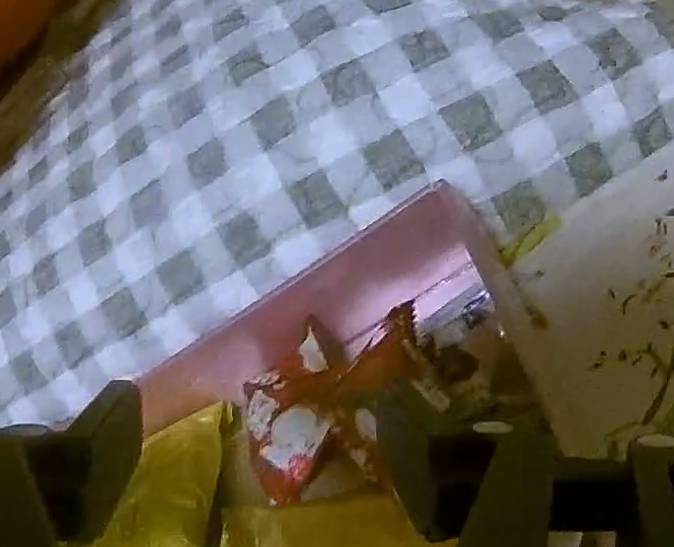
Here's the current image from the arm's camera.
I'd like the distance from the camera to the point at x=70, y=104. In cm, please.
36.4 cm
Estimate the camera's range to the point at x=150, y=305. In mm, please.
285 mm
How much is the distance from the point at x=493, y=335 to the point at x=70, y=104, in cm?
24.8 cm
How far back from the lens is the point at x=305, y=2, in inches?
11.4 in
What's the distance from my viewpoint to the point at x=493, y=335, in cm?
24.2 cm
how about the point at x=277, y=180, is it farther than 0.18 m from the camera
Yep
